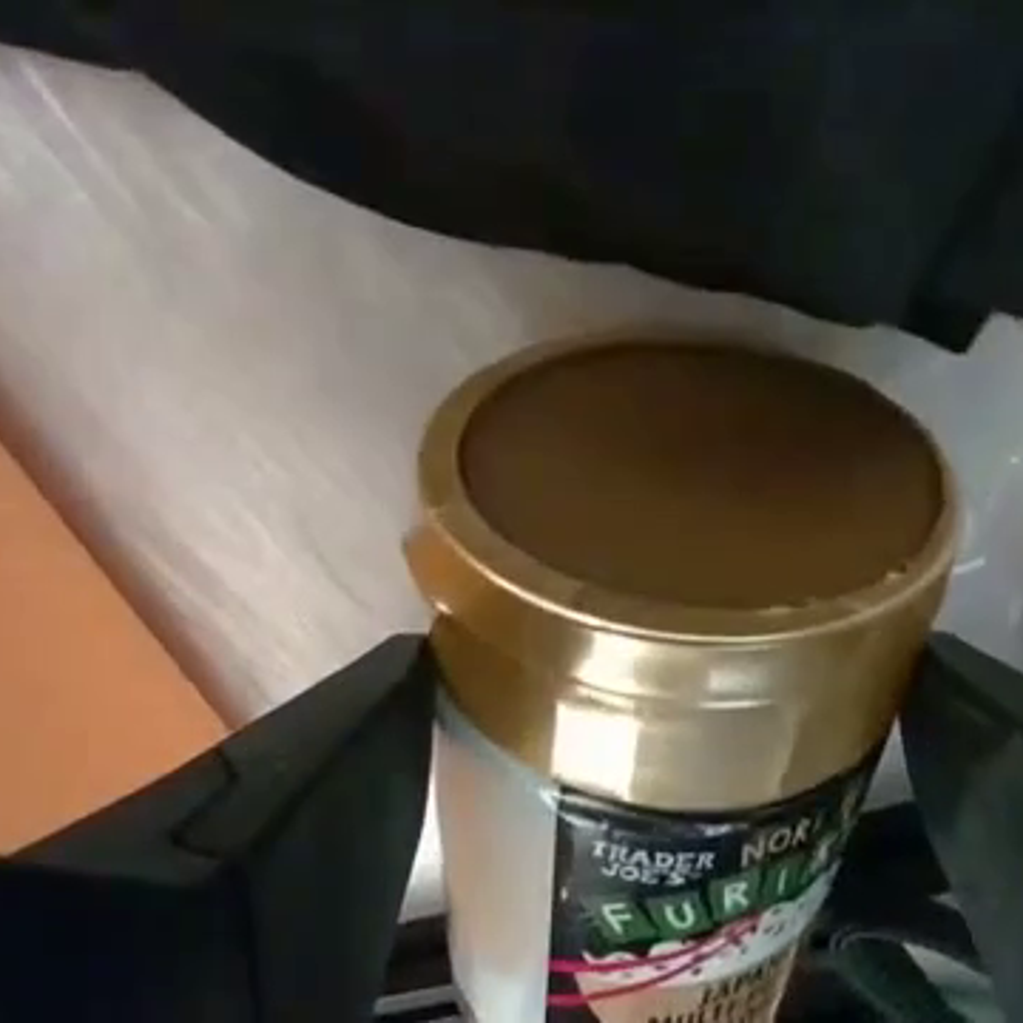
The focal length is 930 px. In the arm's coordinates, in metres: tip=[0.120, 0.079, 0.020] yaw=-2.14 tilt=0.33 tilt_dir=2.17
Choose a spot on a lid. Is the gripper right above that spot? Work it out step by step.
Lid: at (660, 711)
Where the gripper would land: (679, 680)
Offset right in the picture ≈ -0.001 m
Offset up in the picture ≈ 0.016 m (measured parallel to the ground, though from here the point appears below the landing spot)
Picture right, in the arm's axes = (cos(yaw), sin(yaw)) = (cos(-2.14), sin(-2.14)) = (-0.539, -0.842)
Picture up, in the arm's axes = (-sin(yaw), cos(yaw)) = (0.842, -0.539)
Move = offset right × picture right + offset up × picture up = -0.001 × (-0.539, -0.842) + 0.016 × (0.842, -0.539) = (0.014, -0.008) m
Goal = tip + move = (0.120, 0.079) + (0.014, -0.008) = (0.134, 0.071) m
Distance to move = √(0.014² + (-0.008)²) = 0.016 m
Lined up (within 0.02 m)? 0.016 < 0.02, so yes
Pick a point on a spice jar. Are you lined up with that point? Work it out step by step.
Spice jar: at (680, 569)
Where the gripper would land: (679, 680)
Offset right in the picture ≈ 0.000 m
Offset up in the picture ≈ 0.026 m
Picture right, in the arm's axes = (cos(yaw), sin(yaw)) = (cos(-2.14), sin(-2.14)) = (-0.539, -0.842)
Picture up, in the arm's axes = (-sin(yaw), cos(yaw)) = (0.842, -0.539)
Move = offset right × picture right + offset up × picture up = 0.000 × (-0.539, -0.842) + 0.026 × (0.842, -0.539) = (0.022, -0.014) m
Goal = tip + move = (0.120, 0.079) + (0.022, -0.014) = (0.142, 0.065) m
Distance to move = √(0.022² + (-0.014)²) = 0.026 m
Lined up (within 0.02 m)? 0.026 ≥ 0.02, so no
